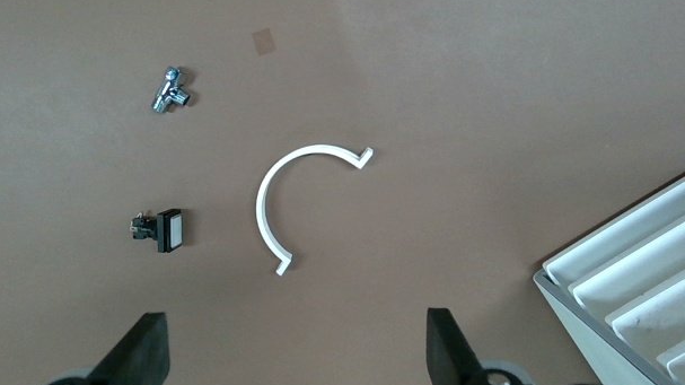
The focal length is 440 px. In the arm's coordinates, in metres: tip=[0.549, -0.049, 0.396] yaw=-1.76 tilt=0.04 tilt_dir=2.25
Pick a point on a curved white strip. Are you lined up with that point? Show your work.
Curved white strip: pixel (358, 160)
Spot straight below the gripper: (327, 165)
Error right in the picture ≈ 0.038 m
Error up in the picture ≈ 0.007 m
Picture right, in the arm's axes = (cos(yaw), sin(yaw)) = (cos(-1.76), sin(-1.76)) = (-0.188, -0.982)
Picture up, in the arm's axes = (-sin(yaw), cos(yaw)) = (0.982, -0.188)
Move = error right · picture right + error up · picture up = 0.038 · (-0.188, -0.982) + 0.007 · (0.982, -0.188) = (0.000, -0.039) m
Target = tip + move = (0.549, -0.049) + (0.000, -0.039) = (0.549, -0.088) m
Length of the move = √(0.000² + (-0.039)²) = 0.039 m
Lined up (within 0.02 m)? 0.039 ≥ 0.02, so no
